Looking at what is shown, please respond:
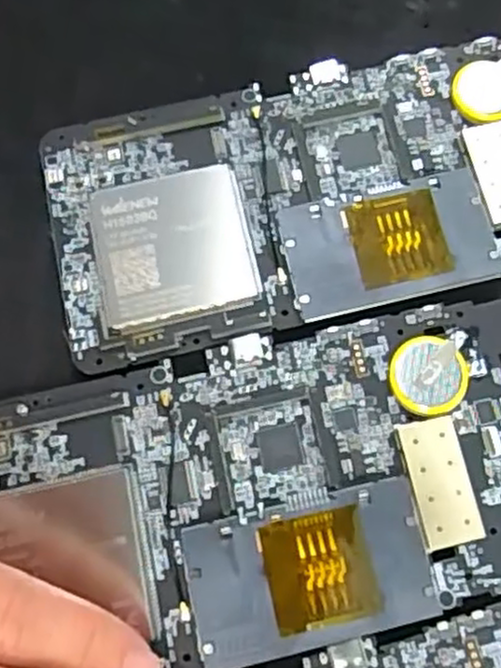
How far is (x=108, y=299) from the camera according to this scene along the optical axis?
0.198 metres

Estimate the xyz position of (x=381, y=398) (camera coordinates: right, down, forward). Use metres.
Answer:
(0.034, 0.016, 0.190)

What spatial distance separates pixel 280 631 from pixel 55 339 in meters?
0.094

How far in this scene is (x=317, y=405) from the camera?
19.0 cm

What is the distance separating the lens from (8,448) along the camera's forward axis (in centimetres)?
19.1

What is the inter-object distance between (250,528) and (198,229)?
7.9cm

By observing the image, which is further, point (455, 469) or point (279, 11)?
point (279, 11)

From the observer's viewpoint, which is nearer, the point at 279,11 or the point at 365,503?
the point at 365,503

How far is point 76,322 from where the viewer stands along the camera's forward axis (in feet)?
0.652

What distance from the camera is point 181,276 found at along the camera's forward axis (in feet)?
0.645

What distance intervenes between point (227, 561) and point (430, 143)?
0.410 ft

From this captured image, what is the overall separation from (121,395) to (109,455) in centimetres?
1.5

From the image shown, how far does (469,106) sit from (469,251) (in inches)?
1.75

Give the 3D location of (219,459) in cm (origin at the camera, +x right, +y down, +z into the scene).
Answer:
(-0.8, 3.1, 18.9)

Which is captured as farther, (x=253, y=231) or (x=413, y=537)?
(x=253, y=231)

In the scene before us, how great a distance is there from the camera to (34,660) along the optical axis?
149mm

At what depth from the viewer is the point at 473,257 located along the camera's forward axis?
19.3 cm

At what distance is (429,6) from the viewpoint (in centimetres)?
21.9

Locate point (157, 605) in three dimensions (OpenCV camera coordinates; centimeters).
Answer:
(-2.2, 6.4, 18.3)

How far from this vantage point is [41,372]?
19.9cm

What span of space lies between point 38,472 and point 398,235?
11.2 cm
